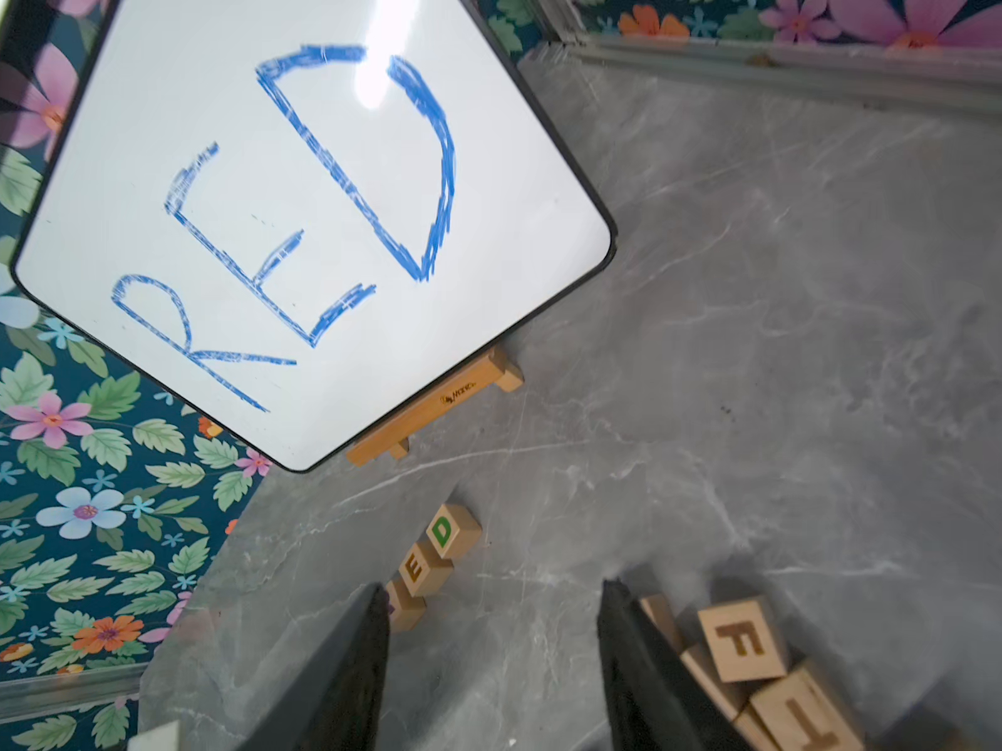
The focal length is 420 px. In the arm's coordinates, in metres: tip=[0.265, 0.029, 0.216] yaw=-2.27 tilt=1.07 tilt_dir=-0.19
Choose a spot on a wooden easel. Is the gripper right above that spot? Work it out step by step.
Wooden easel: pixel (488, 368)
Going straight down, the gripper lands at: (728, 582)
Error right in the image ≈ -0.127 m
Error up in the image ≈ 0.140 m
Image right, in the arm's axes = (cos(yaw), sin(yaw)) = (cos(-2.27), sin(-2.27)) = (-0.644, -0.765)
Image up, in the arm's axes = (-sin(yaw), cos(yaw)) = (0.765, -0.644)
Move = error right · image right + error up · image up = -0.127 · (-0.644, -0.765) + 0.140 · (0.765, -0.644) = (0.189, 0.007) m
New position = tip + move = (0.265, 0.029) + (0.189, 0.007) = (0.454, 0.036) m
Distance to move = √(0.189² + 0.007²) = 0.189 m
Lined up (within 0.02 m)? 0.189 ≥ 0.02, so no
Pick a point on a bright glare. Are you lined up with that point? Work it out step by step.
Bright glare: pixel (384, 40)
Going straight down, the gripper lands at: (728, 582)
Error right in the image ≈ -0.069 m
Error up in the image ≈ 0.257 m
Image right, in the arm's axes = (cos(yaw), sin(yaw)) = (cos(-2.27), sin(-2.27)) = (-0.644, -0.765)
Image up, in the arm's axes = (-sin(yaw), cos(yaw)) = (0.765, -0.644)
Move = error right · image right + error up · image up = -0.069 · (-0.644, -0.765) + 0.257 · (0.765, -0.644) = (0.241, -0.113) m
New position = tip + move = (0.265, 0.029) + (0.241, -0.113) = (0.506, -0.084) m
Distance to move = √(0.241² + (-0.113)²) = 0.266 m
Lined up (within 0.02 m)? 0.266 ≥ 0.02, so no
